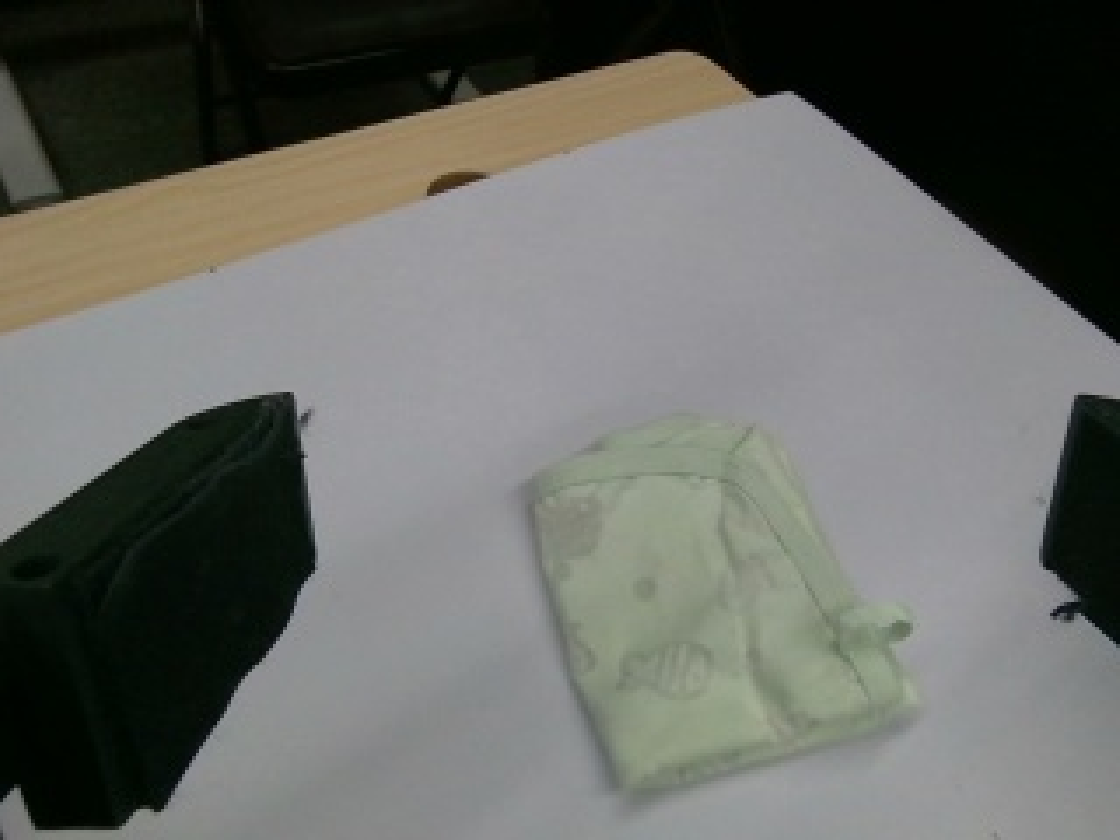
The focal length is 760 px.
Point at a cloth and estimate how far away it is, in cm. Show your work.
Position in the image: (712, 607)
Endpoints: (675, 416), (773, 760)
Size in the image = sqrt((773 - 675)^2 + (760 - 416)^2) = 358 px
Physical size: about 13.5 cm
Distance = focal length * physical size / size in the image = 760 * 13.5 / 358 = 28.7 cm
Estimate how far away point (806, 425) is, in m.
0.357
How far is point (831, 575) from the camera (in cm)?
28.3
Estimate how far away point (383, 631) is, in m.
0.264
